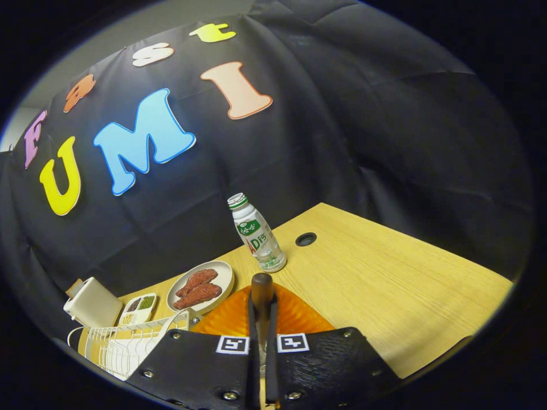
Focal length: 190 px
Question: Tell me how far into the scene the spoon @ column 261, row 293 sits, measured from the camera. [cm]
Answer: 10.7 cm

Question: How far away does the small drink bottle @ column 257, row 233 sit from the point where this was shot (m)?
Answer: 0.342 m

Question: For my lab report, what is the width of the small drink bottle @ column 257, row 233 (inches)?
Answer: 2.3 in

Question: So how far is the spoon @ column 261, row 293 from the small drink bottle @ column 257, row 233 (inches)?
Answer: 9.3 in

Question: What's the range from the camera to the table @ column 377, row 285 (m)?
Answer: 0.225 m

